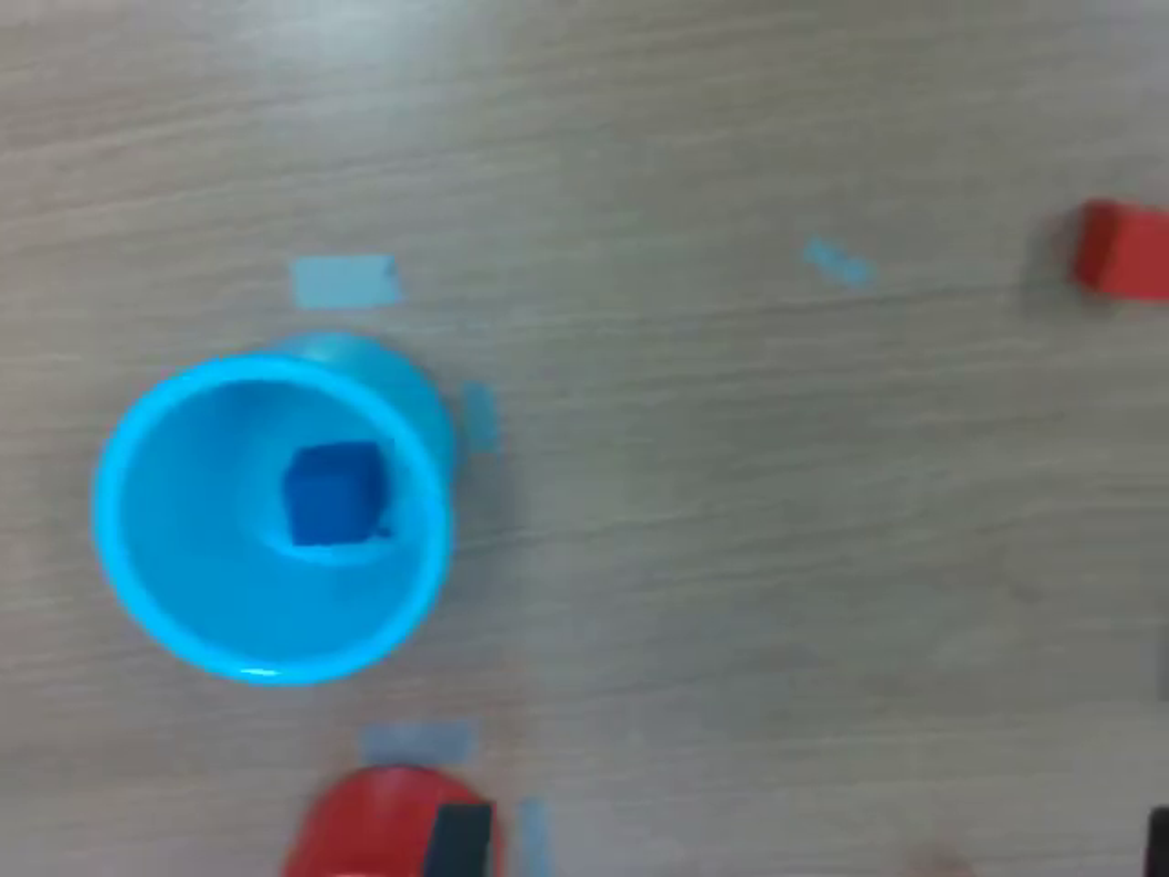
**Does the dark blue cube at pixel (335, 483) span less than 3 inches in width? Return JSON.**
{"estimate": true}

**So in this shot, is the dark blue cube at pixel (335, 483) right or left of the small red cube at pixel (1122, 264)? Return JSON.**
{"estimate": "left"}

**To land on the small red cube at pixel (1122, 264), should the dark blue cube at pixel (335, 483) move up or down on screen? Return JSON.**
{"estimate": "up"}

